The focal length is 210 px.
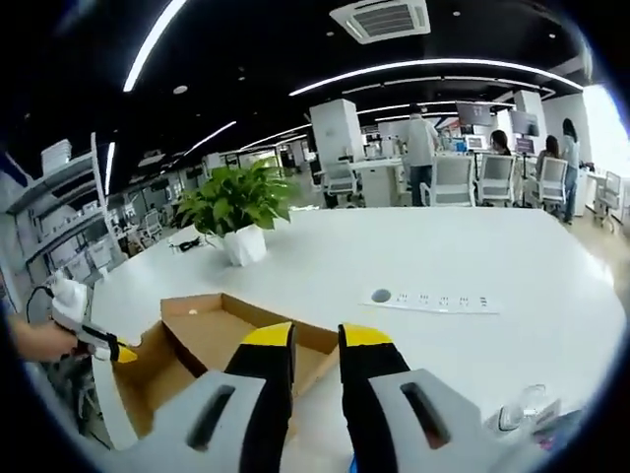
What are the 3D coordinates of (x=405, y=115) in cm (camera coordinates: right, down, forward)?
(260.3, -345.5, 500.3)

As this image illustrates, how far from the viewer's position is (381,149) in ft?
16.41

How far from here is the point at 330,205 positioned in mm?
3765

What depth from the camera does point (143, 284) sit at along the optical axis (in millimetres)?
647

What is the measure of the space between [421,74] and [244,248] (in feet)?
16.64

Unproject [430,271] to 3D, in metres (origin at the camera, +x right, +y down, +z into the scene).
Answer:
(0.260, 0.087, 0.418)

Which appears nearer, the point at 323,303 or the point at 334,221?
the point at 323,303

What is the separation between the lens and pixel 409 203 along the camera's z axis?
3.11 metres

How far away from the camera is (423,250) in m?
0.50

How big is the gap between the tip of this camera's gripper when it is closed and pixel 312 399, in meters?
0.19

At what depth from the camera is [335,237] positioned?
70.7cm

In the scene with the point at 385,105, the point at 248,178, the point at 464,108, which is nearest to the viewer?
the point at 248,178

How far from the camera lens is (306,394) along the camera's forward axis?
224 millimetres

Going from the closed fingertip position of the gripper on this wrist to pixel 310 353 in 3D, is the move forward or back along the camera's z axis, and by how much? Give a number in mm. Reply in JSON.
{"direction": "forward", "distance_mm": 157}

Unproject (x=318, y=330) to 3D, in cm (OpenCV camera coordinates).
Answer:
(0.3, 14.7, 29.0)

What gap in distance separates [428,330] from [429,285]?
12.3cm

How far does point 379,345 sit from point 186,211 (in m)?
0.70

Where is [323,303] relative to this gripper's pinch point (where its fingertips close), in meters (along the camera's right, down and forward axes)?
(0.003, 0.088, 0.285)

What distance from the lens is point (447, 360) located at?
21.3cm

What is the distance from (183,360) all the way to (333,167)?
10.510ft

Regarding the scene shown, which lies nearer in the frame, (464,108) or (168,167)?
(464,108)

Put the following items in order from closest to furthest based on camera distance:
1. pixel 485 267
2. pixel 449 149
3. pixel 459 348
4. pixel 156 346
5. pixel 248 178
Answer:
pixel 459 348
pixel 156 346
pixel 485 267
pixel 248 178
pixel 449 149

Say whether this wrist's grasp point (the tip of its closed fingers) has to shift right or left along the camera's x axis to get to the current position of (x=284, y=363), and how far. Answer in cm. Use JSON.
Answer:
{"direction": "left", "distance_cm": 2.4}

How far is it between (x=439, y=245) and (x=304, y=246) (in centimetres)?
42.4

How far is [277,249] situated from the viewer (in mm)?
721

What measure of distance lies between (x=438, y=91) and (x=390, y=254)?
6035 millimetres

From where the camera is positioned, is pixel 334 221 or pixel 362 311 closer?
pixel 362 311
